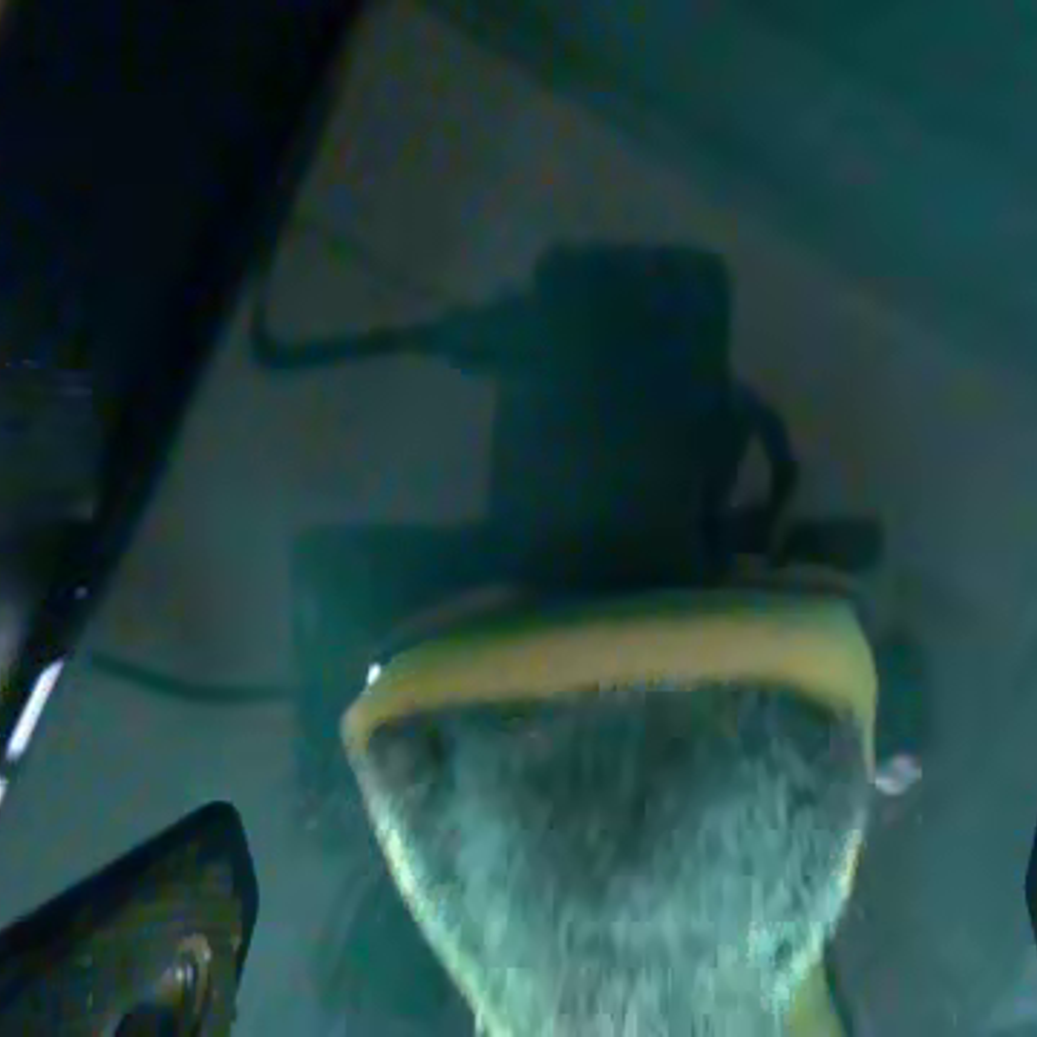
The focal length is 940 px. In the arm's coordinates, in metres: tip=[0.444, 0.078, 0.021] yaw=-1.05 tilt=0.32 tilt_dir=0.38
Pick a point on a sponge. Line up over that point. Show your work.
Sponge: pixel (620, 807)
Spot straight below the gripper: (636, 835)
Offset right in the image ≈ -0.002 m
Offset up in the image ≈ 0.003 m
Image right, in the arm's axes = (cos(yaw), sin(yaw)) = (cos(-1.05), sin(-1.05)) = (0.498, -0.867)
Image up, in the arm's axes = (-sin(yaw), cos(yaw)) = (0.867, 0.498)
Move = offset right * image right + offset up * image up = -0.002 * (0.498, -0.867) + 0.003 * (0.867, 0.498) = (0.002, 0.003) m
Target = tip + move = (0.444, 0.078) + (0.002, 0.003) = (0.446, 0.081) m
Distance to move = sqrt(0.002^2 + 0.003^2) = 0.004 m
Lined up already (within 0.02 m)? 0.004 < 0.02, so yes
